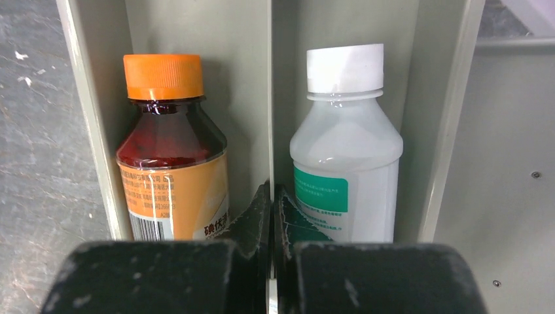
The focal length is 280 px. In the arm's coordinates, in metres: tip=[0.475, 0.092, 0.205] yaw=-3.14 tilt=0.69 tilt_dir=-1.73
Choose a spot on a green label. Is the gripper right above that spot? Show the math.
Green label: at (321, 191)
Spot straight below the gripper: (253, 139)
Gap right in the picture ≈ 0.016 m
Gap up in the picture ≈ 0.010 m (measured in the arm's xy plane; from this camera angle, the point appears below the landing spot)
Picture right, in the arm's axes = (cos(yaw), sin(yaw)) = (cos(-3.14), sin(-3.14)) = (-1.000, -0.002)
Picture up, in the arm's axes = (-sin(yaw), cos(yaw)) = (0.002, -1.000)
Move = gap right · picture right + gap up · picture up = 0.016 · (-1.000, -0.002) + 0.010 · (0.002, -1.000) = (-0.016, -0.010) m
New position = tip + move = (0.475, 0.092) + (-0.016, -0.010) = (0.459, 0.082) m
Length of the move = √((-0.016)² + (-0.010)²) = 0.019 m
Lined up (within 0.02 m)? 0.019 < 0.02, so yes
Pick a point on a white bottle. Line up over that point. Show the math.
White bottle: at (345, 148)
Spot straight below the gripper: (253, 139)
Gap right in the picture ≈ 0.024 m
Gap up in the picture ≈ 0.028 m (measured in the arm's xy plane; from this camera angle, the point appears below the landing spot)
Picture right, in the arm's axes = (cos(yaw), sin(yaw)) = (cos(-3.14), sin(-3.14)) = (-1.000, -0.002)
Picture up, in the arm's axes = (-sin(yaw), cos(yaw)) = (0.002, -1.000)
Move = gap right · picture right + gap up · picture up = 0.024 · (-1.000, -0.002) + 0.028 · (0.002, -1.000) = (-0.024, -0.028) m
New position = tip + move = (0.475, 0.092) + (-0.024, -0.028) = (0.451, 0.064) m
Length of the move = √((-0.024)² + (-0.028)²) = 0.037 m
Lined up before moving (within 0.02 m)? 0.037 ≥ 0.02, so no
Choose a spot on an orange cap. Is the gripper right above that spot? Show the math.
Orange cap: at (162, 75)
Spot straight below the gripper: (253, 139)
Gap right in the picture ≈ -0.045 m
Gap up in the picture ≈ 0.055 m
Picture right, in the arm's axes = (cos(yaw), sin(yaw)) = (cos(-3.14), sin(-3.14)) = (-1.000, -0.002)
Picture up, in the arm's axes = (-sin(yaw), cos(yaw)) = (0.002, -1.000)
Move = gap right · picture right + gap up · picture up = -0.045 · (-1.000, -0.002) + 0.055 · (0.002, -1.000) = (0.045, -0.055) m
New position = tip + move = (0.475, 0.092) + (0.045, -0.055) = (0.520, 0.037) m
Length of the move = √(0.045² + (-0.055)²) = 0.071 m
Lined up (within 0.02 m)? 0.071 ≥ 0.02, so no
